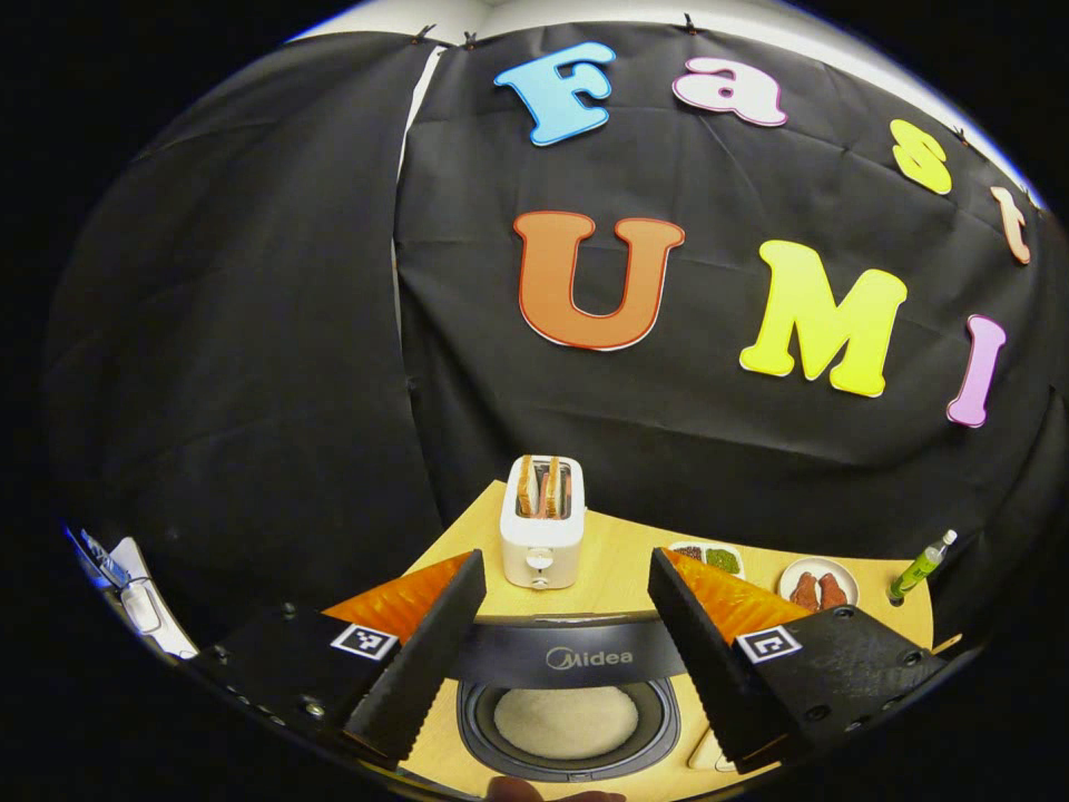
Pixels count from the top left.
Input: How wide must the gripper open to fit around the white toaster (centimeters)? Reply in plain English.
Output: Measured across, the white toaster comes to 11.3 cm.
